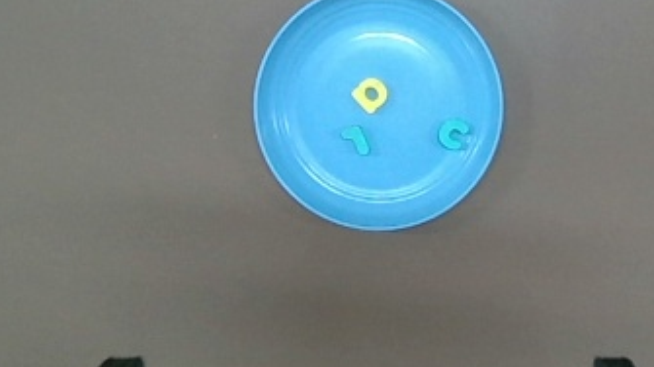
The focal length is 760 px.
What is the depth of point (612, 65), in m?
0.624
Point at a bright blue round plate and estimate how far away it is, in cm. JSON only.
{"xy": [377, 92], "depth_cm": 61.4}
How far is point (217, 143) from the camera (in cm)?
62.3
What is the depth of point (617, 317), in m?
0.639
